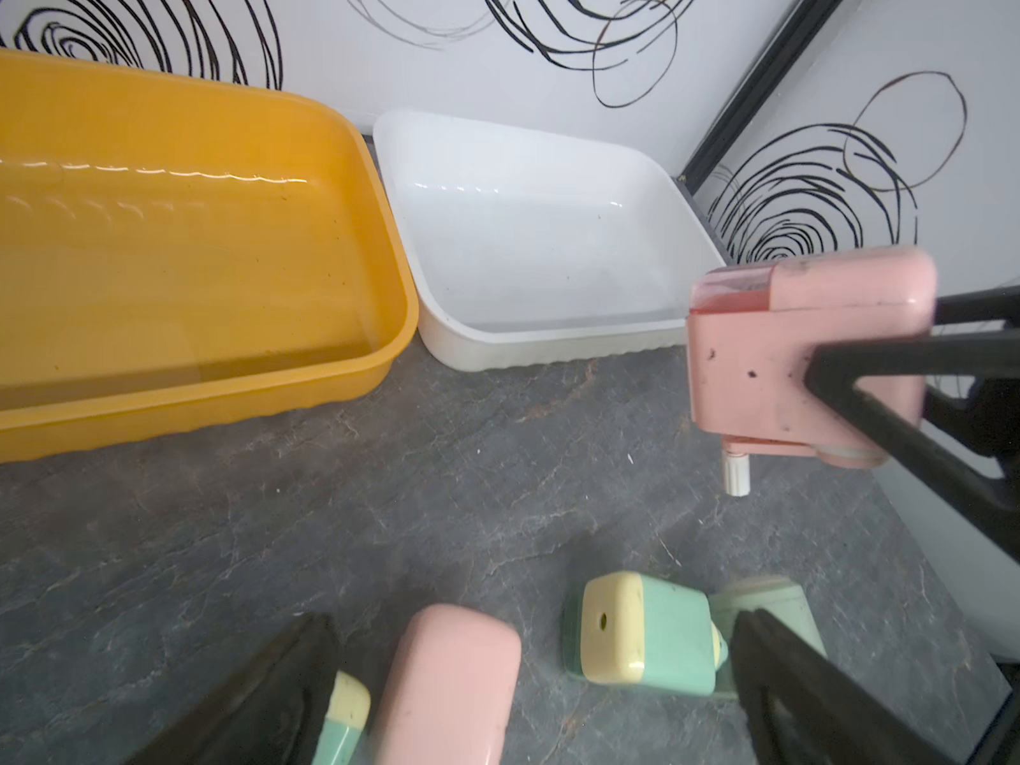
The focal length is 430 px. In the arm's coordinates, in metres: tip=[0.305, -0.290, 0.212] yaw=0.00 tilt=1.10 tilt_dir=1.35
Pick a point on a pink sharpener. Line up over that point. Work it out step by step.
Pink sharpener: pixel (767, 312)
Spot straight below the gripper: (420, 659)
Gap right in the image ≈ 0.086 m
Gap up in the image ≈ 0.098 m
Image right, in the arm's axes = (cos(yaw), sin(yaw)) = (cos(0.00), sin(0.00)) = (1.000, 0.000)
Image up, in the arm's axes = (-sin(yaw), cos(yaw)) = (0.000, 1.000)
Move = gap right * image right + gap up * image up = 0.086 * (1.000, 0.000) + 0.098 * (0.000, 1.000) = (0.086, 0.098) m
Goal = tip + move = (0.305, -0.290) + (0.086, 0.098) = (0.391, -0.192) m
Length of the move = sqrt(0.086^2 + 0.098^2) = 0.130 m
Lined up before the move (within 0.02 m)? 0.130 >= 0.02, so no
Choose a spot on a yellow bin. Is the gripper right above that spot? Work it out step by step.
Yellow bin: pixel (167, 280)
Spot straight below the gripper: (420, 659)
Gap right in the image ≈ -0.196 m
Gap up in the image ≈ 0.219 m
Image right, in the arm's axes = (cos(yaw), sin(yaw)) = (cos(0.00), sin(0.00)) = (1.000, 0.000)
Image up, in the arm's axes = (-sin(yaw), cos(yaw)) = (0.000, 1.000)
Move = gap right * image right + gap up * image up = -0.196 * (1.000, 0.000) + 0.219 * (0.000, 1.000) = (-0.196, 0.219) m
Goal = tip + move = (0.305, -0.290) + (-0.196, 0.219) = (0.109, -0.071) m
Length of the move = sqrt((-0.196)^2 + 0.219^2) = 0.294 m
Lined up (within 0.02 m)? 0.294 >= 0.02, so no
